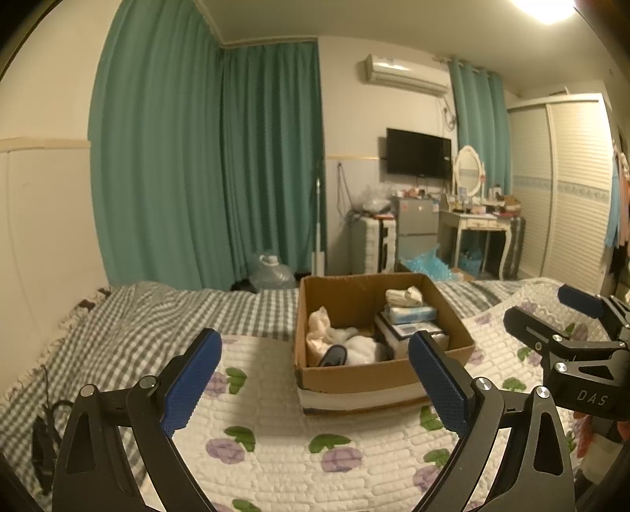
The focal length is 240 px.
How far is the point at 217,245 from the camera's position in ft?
5.893

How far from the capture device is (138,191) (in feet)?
2.597

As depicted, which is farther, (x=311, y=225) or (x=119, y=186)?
(x=311, y=225)

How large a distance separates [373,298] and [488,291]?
1.161 ft

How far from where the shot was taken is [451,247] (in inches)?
78.08

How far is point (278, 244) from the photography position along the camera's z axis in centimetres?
220.9

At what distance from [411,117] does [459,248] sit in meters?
1.309

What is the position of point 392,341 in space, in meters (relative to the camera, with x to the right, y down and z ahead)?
(0.105, 0.101, 0.298)

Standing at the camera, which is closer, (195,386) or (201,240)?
(195,386)

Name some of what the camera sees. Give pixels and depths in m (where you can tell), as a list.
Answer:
- blue tissue pack (412, 314): 0.326 m
- grey checked blanket (157, 315): 0.399 m
- open cardboard box (377, 375): 0.226 m
- black cable (43, 433)
- water jug (272, 271)

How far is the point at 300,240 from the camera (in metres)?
2.208

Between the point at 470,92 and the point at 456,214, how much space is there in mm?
1444

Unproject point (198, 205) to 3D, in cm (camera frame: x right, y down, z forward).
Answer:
(-74.2, -38.6, 142.6)

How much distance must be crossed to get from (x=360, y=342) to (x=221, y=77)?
2351 mm

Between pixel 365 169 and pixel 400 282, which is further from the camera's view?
pixel 365 169

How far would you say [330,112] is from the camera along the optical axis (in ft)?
5.980

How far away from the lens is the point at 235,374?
313mm

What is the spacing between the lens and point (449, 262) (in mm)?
2021
